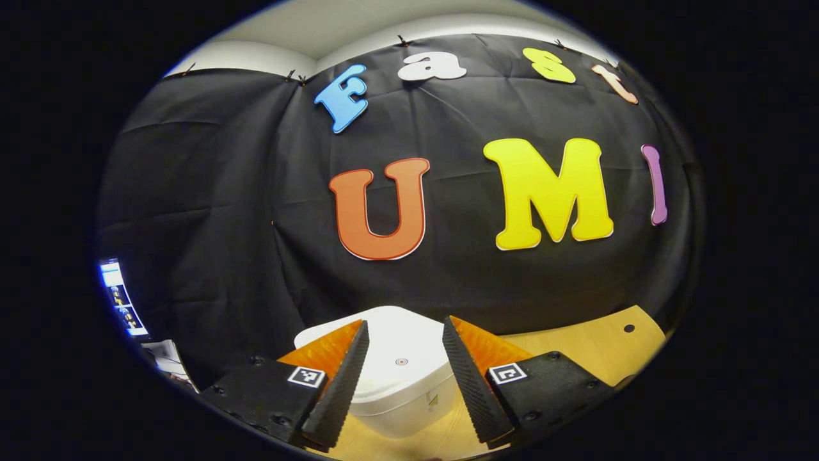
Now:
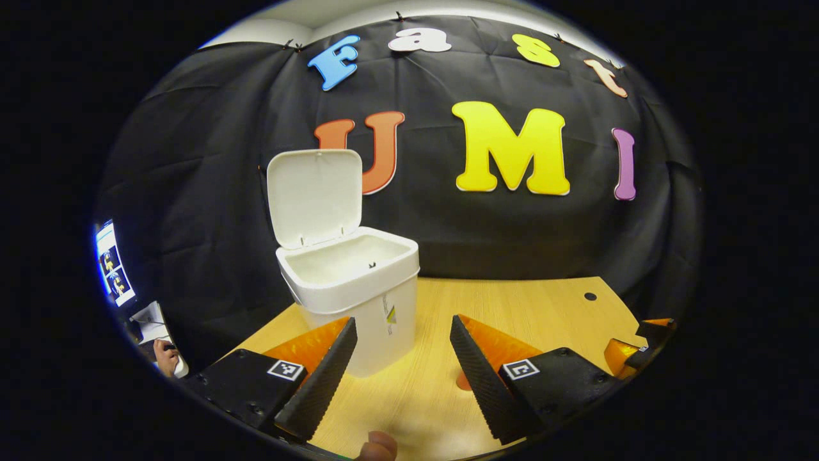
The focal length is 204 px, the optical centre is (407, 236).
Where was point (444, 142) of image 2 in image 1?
[478, 193]
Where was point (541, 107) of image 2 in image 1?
[576, 136]
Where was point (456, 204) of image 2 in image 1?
[495, 264]
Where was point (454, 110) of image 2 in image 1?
[486, 152]
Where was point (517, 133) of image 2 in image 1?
[557, 173]
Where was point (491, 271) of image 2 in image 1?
[533, 327]
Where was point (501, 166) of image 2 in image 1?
[545, 216]
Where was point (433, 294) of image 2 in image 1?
hidden
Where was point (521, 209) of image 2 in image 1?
[565, 259]
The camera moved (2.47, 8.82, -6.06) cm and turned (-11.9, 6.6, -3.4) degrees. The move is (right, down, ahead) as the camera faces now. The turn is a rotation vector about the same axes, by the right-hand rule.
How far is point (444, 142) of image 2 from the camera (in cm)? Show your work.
Same point in image 1: (478, 193)
Lens distortion: too large to triangulate
Depth by eye ≈ 48.4 cm
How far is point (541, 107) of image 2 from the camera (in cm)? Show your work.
Same point in image 1: (576, 136)
Lens distortion: too large to triangulate
Depth by eye ≈ 37.7 cm
